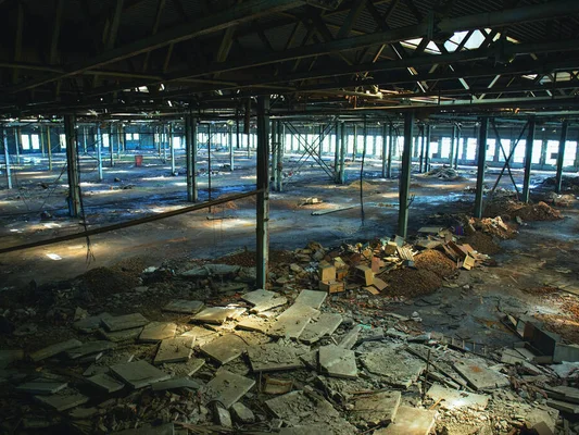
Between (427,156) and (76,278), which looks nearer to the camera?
(76,278)

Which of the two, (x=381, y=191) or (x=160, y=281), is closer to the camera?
(x=160, y=281)

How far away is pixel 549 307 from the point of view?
34.0 feet

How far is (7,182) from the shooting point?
31290mm

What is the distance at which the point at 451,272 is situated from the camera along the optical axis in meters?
12.3

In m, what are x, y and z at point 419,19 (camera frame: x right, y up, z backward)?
(1.45, 2.20, -4.85)

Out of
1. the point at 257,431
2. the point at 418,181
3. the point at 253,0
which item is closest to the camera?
the point at 253,0

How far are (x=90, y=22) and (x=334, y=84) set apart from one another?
449 centimetres

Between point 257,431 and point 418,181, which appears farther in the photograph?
point 418,181

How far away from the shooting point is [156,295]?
1030 cm

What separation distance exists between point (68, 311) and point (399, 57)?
329 inches

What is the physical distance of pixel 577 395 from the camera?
6.55 meters

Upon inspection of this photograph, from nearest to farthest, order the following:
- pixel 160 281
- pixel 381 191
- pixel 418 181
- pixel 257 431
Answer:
pixel 257 431 → pixel 160 281 → pixel 381 191 → pixel 418 181

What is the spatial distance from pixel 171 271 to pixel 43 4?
7.35 m

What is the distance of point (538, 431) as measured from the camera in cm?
556

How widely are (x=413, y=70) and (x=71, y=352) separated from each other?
373 inches

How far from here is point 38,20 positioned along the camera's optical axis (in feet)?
21.0

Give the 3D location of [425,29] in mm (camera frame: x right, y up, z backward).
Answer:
(1266, 1748, -4068)

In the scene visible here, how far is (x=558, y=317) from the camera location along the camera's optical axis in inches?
385

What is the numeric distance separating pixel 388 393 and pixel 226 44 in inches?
223

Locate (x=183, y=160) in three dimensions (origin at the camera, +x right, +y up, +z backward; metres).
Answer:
(-11.67, 6.25, -47.35)

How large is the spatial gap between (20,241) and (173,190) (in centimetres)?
1305

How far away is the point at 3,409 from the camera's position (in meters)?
5.77
